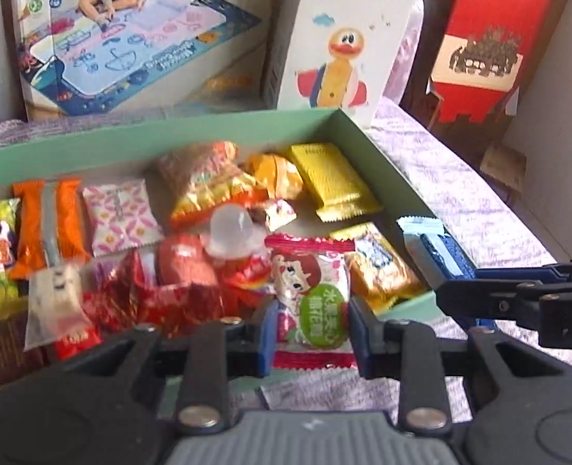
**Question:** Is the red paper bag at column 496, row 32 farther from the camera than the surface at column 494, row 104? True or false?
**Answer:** False.

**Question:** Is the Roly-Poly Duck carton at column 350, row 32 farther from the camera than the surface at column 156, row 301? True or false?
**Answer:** True.

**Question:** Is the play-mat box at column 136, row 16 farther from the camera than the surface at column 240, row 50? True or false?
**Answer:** False.

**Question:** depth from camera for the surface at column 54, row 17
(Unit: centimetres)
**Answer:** 31.2 centimetres, roughly.

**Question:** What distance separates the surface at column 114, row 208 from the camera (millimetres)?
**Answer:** Its depth is about 310 millimetres.

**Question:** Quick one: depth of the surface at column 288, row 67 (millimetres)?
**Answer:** I'd say 409 millimetres.

